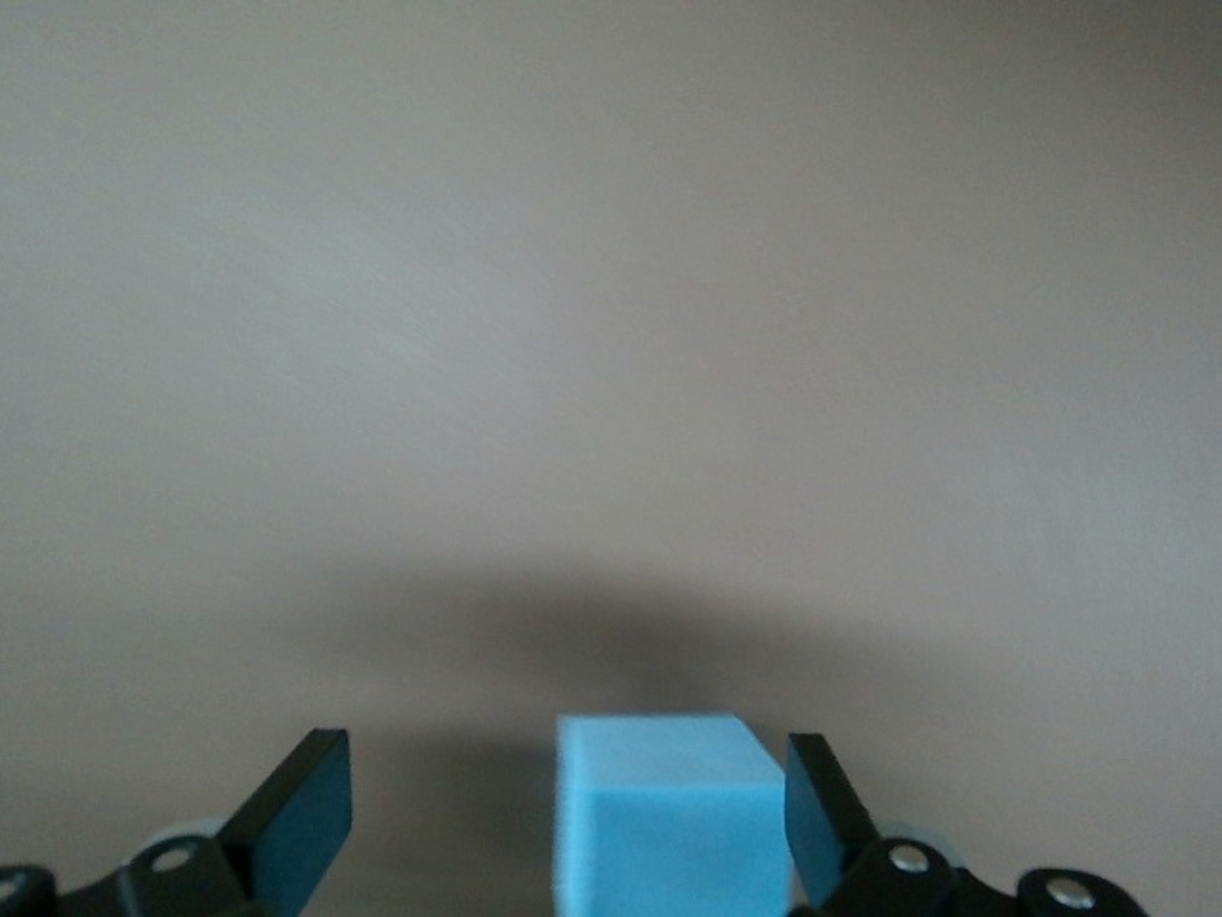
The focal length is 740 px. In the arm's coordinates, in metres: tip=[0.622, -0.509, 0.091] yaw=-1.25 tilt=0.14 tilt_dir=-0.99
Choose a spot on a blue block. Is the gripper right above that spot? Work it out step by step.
Blue block: at (669, 801)
Where the gripper would land: (551, 634)
Gap right in the picture: about 0.020 m
Gap up in the picture: about -0.010 m
Picture right, in the arm's axes = (cos(yaw), sin(yaw)) = (cos(-1.25), sin(-1.25)) = (0.315, -0.949)
Picture up, in the arm's axes = (-sin(yaw), cos(yaw)) = (0.949, 0.315)
Move = gap right * picture right + gap up * picture up = 0.020 * (0.315, -0.949) + (-0.010) * (0.949, 0.315) = (-0.003, -0.022) m
New position = tip + move = (0.622, -0.509) + (-0.003, -0.022) = (0.619, -0.531) m
Distance to move = sqrt((-0.003)^2 + (-0.022)^2) = 0.022 m
Lined up (within 0.02 m)? 0.022 >= 0.02, so no
